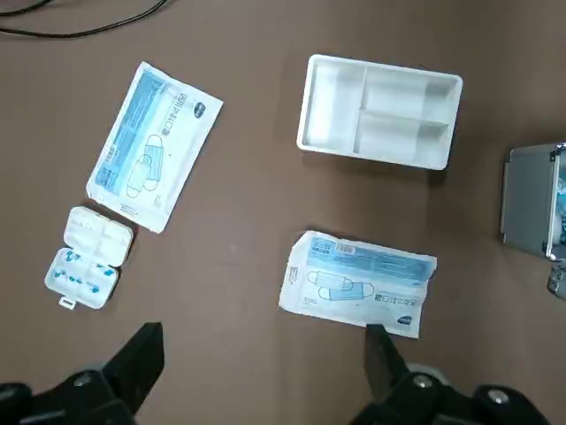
The estimated depth of the spot at <14, 63> from the camera is 566mm.
The spot at <409, 331> is at a depth of 586mm.
A string stretched from the spot at <162, 184> to the spot at <72, 413> would measure 524mm.
Between the spot at <378, 39> and the spot at <72, 413>, the one that lies farther from the camera is the spot at <378, 39>.
Measured point to point, the spot at <378, 39> and the spot at <409, 331> are 486mm apart.
As far as I can tell, the spot at <80, 142> is 576mm from the camera.
In this image, the depth of the spot at <482, 116> is roughly 551mm.
